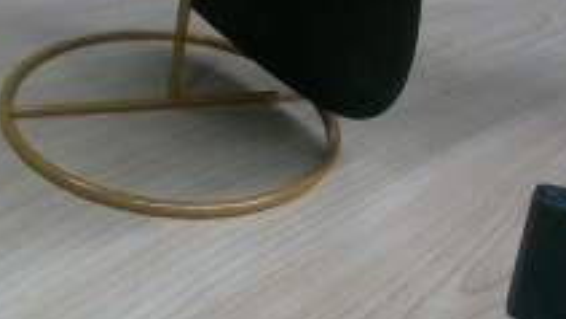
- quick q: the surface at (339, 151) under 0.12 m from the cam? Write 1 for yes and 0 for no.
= 0
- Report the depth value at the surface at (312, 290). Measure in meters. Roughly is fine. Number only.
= 0.20
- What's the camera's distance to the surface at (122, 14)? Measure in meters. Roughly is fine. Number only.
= 0.35
